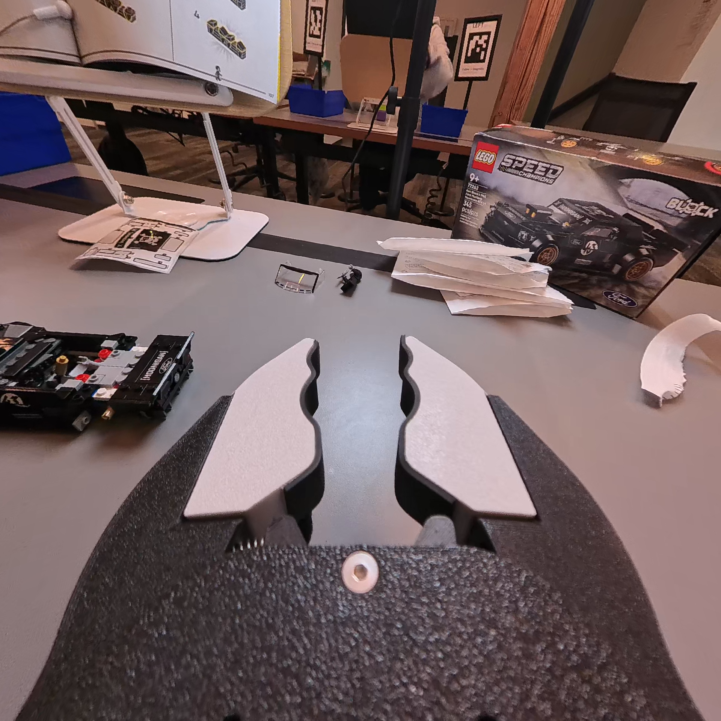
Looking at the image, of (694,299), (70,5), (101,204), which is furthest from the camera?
(101,204)

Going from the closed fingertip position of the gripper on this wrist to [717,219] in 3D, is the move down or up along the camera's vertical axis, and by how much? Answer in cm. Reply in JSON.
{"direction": "up", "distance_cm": 11.9}

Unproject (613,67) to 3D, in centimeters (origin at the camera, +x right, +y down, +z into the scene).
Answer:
(336.5, -389.9, 401.9)

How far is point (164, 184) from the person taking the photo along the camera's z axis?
552mm

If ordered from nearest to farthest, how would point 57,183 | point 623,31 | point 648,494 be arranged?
1. point 648,494
2. point 57,183
3. point 623,31

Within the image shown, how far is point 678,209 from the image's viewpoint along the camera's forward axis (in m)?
0.286

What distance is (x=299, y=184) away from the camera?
6.122 ft

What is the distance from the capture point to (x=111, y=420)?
0.666 ft

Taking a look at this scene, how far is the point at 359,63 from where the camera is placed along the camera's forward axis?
50.83 inches

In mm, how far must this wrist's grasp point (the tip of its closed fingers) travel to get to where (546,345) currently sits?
251

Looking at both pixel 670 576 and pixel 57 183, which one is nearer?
pixel 670 576

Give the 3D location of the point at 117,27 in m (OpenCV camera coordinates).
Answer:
(-0.199, -0.273, 0.248)

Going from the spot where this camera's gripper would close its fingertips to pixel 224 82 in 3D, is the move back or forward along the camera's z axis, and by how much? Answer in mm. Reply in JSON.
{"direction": "forward", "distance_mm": 133}

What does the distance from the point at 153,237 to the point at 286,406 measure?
39.5cm

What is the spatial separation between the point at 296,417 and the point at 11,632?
0.168 meters

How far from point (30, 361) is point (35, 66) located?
274 mm

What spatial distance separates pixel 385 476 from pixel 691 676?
0.528 ft

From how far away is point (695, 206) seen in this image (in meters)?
0.277

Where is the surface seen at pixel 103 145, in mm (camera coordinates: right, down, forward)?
(-1619, -1352, 1905)

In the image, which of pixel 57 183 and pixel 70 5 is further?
pixel 57 183

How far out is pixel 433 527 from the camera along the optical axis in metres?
0.059

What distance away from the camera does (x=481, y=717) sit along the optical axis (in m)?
0.037

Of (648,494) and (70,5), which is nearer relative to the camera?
(648,494)

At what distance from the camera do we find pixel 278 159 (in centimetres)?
369.6

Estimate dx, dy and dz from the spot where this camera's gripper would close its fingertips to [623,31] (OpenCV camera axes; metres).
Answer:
(3.275, -4.091, 3.627)

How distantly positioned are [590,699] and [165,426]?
0.759ft

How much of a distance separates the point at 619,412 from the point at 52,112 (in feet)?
3.137
